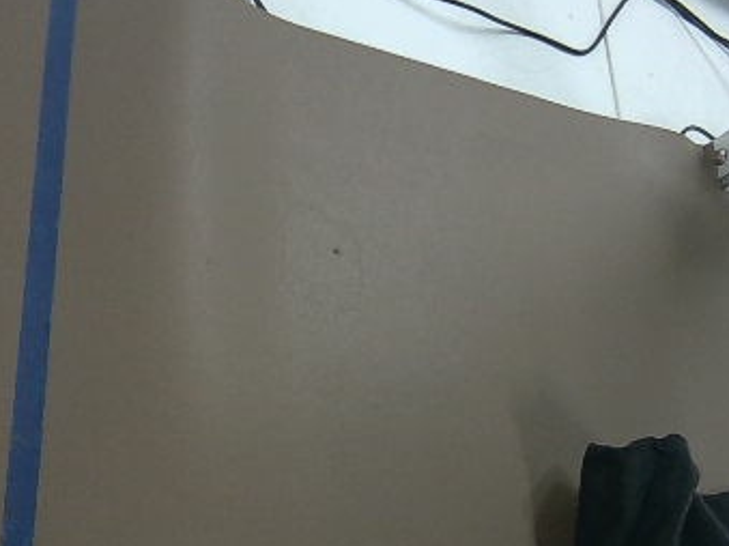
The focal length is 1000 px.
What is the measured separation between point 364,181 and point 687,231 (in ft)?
0.66

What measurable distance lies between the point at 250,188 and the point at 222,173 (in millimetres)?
13

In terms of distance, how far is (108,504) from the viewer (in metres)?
0.35

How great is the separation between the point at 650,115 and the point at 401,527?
46.6 centimetres

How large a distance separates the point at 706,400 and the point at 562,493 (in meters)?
0.12

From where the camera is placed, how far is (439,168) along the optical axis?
483mm

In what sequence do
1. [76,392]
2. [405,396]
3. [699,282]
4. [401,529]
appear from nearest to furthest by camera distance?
1. [76,392]
2. [401,529]
3. [405,396]
4. [699,282]

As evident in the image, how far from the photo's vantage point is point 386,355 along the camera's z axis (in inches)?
16.77

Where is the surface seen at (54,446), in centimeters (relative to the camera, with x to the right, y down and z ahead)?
(-10.6, 6.0, 34.9)

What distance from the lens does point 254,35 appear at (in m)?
0.46

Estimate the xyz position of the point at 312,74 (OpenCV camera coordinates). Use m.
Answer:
(-0.023, -0.091, 0.470)

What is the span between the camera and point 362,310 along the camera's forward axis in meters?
0.43

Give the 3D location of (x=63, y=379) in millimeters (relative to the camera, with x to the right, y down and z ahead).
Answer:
(-106, 38, 360)

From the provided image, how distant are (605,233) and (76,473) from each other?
296 mm

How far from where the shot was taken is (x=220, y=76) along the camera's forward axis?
0.45m

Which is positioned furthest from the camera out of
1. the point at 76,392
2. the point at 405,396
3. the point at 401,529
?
the point at 405,396

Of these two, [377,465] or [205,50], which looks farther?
[205,50]

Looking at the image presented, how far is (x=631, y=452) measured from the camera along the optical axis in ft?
1.37

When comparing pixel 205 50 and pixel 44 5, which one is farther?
pixel 205 50

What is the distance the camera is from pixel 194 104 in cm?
43.4

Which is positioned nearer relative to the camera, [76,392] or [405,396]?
[76,392]

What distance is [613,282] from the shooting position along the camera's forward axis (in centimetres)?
50.7

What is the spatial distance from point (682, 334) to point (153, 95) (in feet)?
0.95
